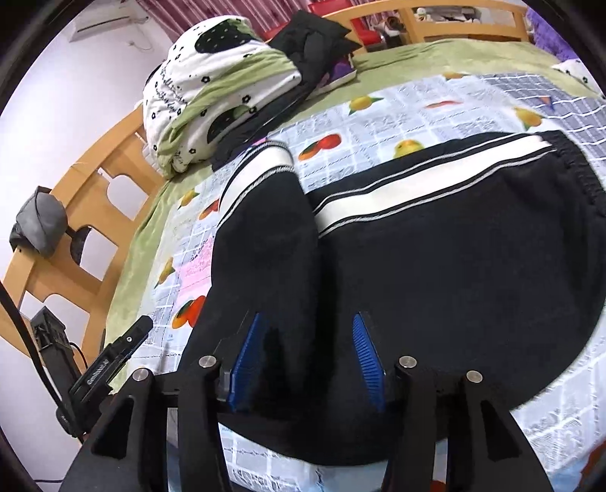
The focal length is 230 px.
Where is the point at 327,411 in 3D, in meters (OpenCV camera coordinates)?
(0.014, 0.109, 0.139)

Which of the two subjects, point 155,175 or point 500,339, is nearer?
point 500,339

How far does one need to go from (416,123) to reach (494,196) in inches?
8.37

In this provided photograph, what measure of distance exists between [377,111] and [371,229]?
0.296 meters

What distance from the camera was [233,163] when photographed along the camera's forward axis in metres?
0.528

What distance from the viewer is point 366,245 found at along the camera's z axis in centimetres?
21.5

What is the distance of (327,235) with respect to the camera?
243 mm

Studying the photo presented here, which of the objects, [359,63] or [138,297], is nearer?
[138,297]

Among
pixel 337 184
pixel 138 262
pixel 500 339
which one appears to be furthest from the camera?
pixel 138 262

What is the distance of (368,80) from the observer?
50.6 cm

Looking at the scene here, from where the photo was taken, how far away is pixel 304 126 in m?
0.462

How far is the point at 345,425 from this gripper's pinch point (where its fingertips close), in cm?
8.4

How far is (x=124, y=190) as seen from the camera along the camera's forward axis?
0.643 meters

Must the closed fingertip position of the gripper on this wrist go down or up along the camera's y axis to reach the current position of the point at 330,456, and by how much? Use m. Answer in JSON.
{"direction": "down", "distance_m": 0.103}

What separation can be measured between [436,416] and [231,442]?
218 millimetres

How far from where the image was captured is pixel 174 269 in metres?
0.400

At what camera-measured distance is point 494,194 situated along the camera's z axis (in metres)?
0.160

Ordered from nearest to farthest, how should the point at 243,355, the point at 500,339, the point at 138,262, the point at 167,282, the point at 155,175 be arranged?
the point at 243,355 → the point at 500,339 → the point at 167,282 → the point at 138,262 → the point at 155,175

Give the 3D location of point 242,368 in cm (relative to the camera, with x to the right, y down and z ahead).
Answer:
(-2.4, 4.1, 7.8)

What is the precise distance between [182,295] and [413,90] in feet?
1.937

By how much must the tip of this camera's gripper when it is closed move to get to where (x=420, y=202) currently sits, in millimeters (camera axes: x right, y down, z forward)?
(109, -90, 74)

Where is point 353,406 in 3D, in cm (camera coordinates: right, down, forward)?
(3.2, 10.3, 13.7)

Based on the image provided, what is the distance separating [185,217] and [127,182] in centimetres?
45.6

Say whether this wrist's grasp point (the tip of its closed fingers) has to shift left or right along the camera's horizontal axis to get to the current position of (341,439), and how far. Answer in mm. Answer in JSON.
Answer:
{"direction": "right", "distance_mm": 23}

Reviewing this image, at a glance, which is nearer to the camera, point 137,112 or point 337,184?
point 337,184

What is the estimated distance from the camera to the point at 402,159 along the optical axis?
23.2 cm

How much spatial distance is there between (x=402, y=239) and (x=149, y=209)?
0.866 m
